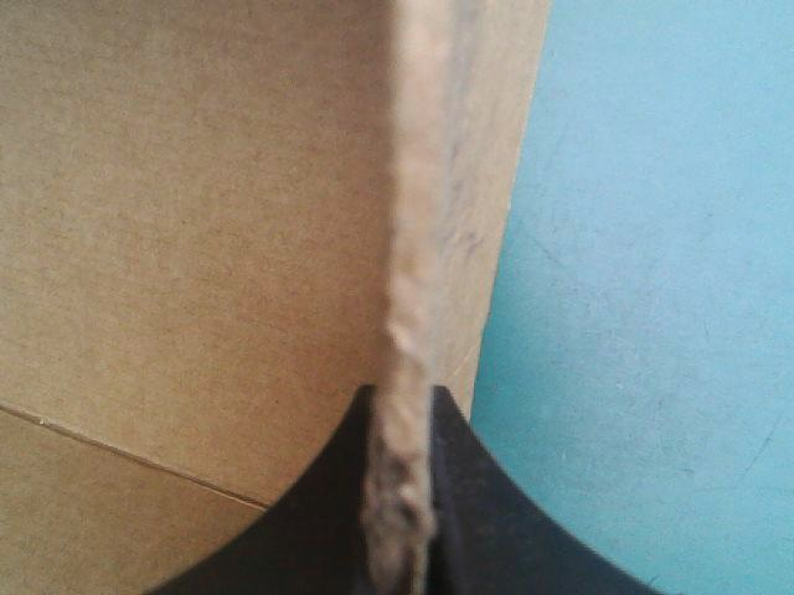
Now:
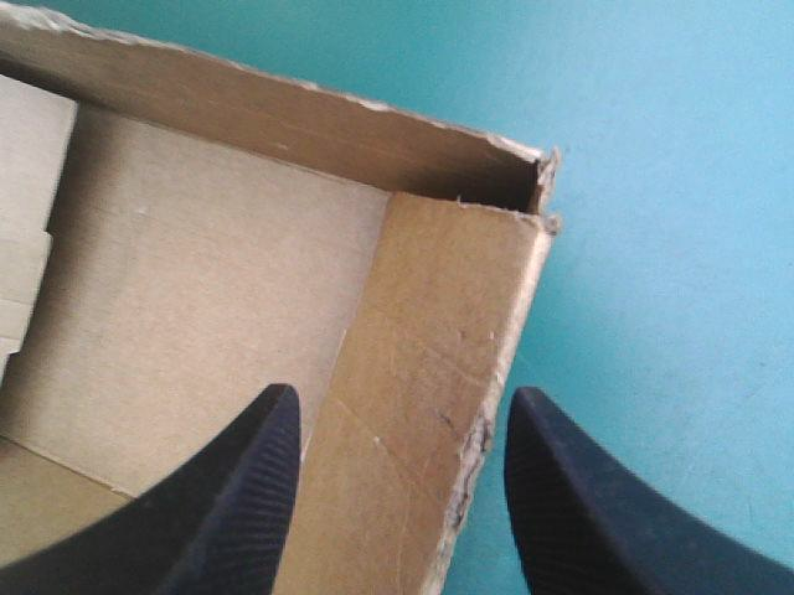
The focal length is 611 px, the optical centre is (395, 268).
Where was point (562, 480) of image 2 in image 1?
on the gripper
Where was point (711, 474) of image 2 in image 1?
[674, 308]
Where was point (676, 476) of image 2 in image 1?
[647, 312]
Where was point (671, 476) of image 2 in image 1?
[644, 312]
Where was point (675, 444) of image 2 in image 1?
[646, 286]
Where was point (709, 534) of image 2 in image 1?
on the gripper
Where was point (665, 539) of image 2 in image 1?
on the gripper
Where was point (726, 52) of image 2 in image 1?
out of view
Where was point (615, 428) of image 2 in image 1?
[599, 276]
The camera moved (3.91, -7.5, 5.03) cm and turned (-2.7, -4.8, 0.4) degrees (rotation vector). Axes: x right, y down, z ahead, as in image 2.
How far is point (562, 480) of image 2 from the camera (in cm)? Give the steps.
In image 1: it moves with the camera, so can't triangulate
Depth by eye: about 8.8 cm
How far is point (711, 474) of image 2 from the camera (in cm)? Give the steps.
In image 1: (674, 308)
Lens distortion: small
Without the rotation = (674, 308) rotated by (2.7, 4.8, -0.4) degrees = (738, 278)
Disparity in y = 278 - 474 = -196 px
Pixels from centre = 278 - 268 = 10 px
Depth = (focal length * move down - pixels from centre * move ahead) / disparity = (611 * (-7.5) - 10 * 5.03) / (-196) = (-4582.5 - 50.3) / (-196) = -4632.8 / (-196) = 23.6 cm
